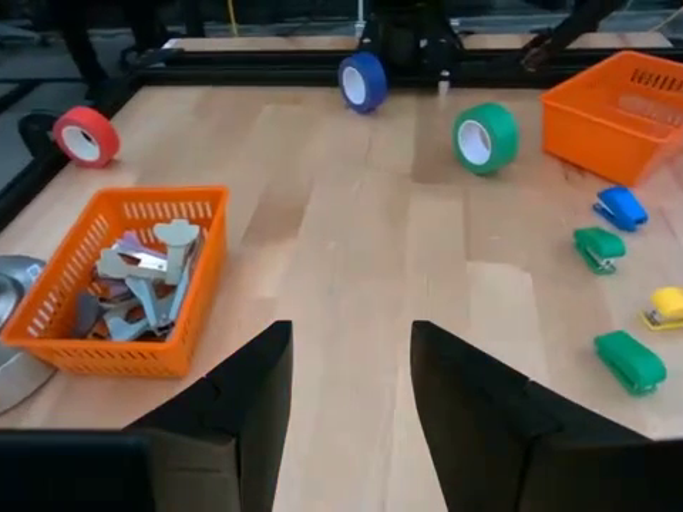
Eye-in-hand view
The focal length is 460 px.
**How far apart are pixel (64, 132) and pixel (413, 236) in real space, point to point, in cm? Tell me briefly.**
They're about 37.8 cm apart.

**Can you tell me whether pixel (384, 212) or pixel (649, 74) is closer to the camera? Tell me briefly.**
Pixel (384, 212) is nearer the lens.

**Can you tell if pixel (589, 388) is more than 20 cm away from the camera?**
yes

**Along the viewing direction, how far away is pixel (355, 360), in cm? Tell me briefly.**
Depth: 31.1 cm.

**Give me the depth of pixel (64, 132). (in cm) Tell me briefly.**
Depth: 46.5 cm.

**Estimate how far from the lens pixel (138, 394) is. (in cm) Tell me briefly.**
It's 29.3 cm away.

